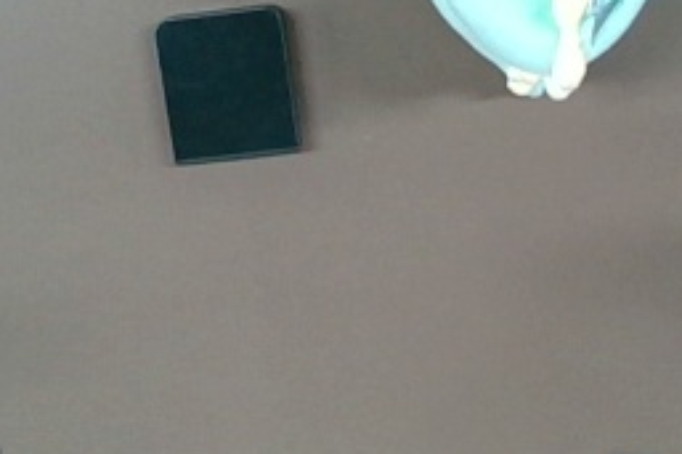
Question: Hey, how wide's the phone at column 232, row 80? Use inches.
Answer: approx. 3 in

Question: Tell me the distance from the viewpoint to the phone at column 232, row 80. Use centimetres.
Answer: approx. 58 cm

